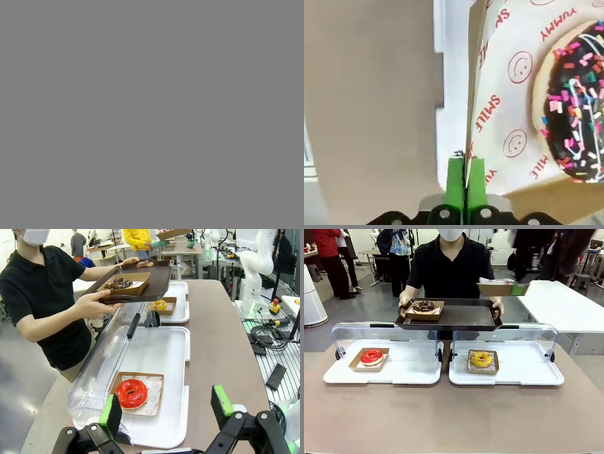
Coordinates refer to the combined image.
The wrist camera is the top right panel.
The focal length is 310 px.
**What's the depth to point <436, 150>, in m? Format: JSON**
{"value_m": 0.592}

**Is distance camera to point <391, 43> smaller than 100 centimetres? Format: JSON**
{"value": true}

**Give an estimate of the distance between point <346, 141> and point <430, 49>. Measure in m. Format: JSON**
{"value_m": 0.231}

